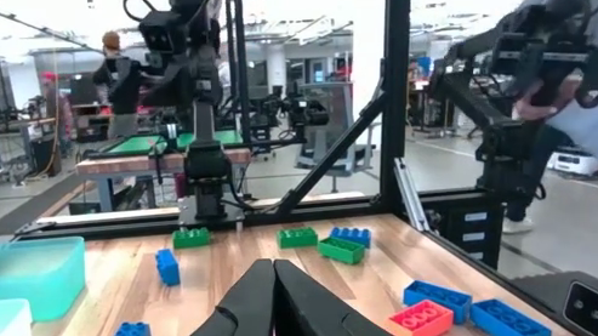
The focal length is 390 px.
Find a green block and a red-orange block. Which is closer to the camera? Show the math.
Green block: pixel (341, 250), depth: about 57.2 cm
Red-orange block: pixel (422, 322), depth: about 38.6 cm
Depths: 38.6 < 57.2
Closer to the camera: red-orange block
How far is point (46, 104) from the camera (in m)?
4.885
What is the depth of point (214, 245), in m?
0.676
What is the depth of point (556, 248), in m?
2.630
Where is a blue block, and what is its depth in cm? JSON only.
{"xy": [516, 330], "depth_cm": 36.4}
